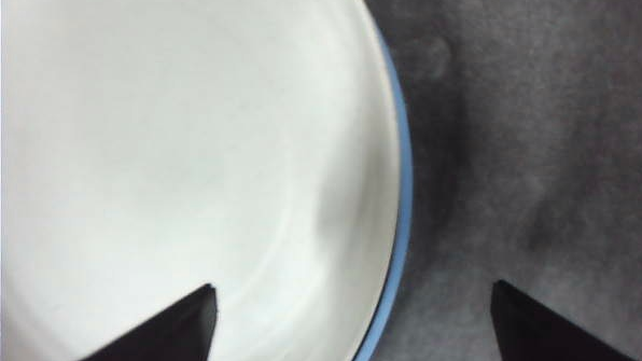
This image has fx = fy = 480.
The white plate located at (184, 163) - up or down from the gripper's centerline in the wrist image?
Up.
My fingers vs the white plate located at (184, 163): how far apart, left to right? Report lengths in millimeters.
Left 62 millimetres.
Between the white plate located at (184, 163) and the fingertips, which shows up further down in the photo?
The fingertips.
